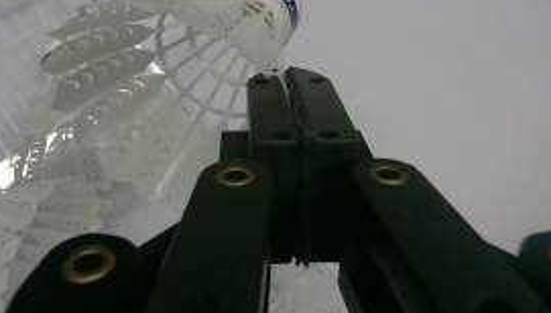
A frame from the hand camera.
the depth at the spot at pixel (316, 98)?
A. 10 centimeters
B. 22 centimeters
A
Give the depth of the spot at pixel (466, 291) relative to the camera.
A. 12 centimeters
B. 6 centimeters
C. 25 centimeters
B
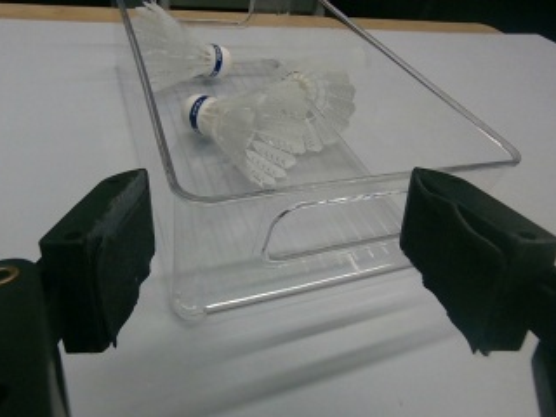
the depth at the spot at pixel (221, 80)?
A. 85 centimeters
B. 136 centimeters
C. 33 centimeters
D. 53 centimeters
C
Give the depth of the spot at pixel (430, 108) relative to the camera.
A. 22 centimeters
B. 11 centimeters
A
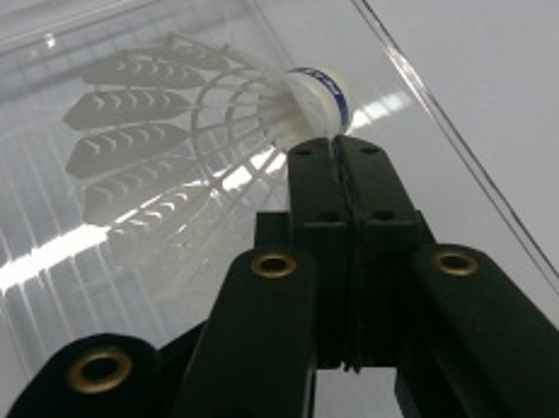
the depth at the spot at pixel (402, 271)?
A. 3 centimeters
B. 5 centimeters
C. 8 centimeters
C
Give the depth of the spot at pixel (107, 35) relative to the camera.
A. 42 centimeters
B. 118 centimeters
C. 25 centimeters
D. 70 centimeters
C
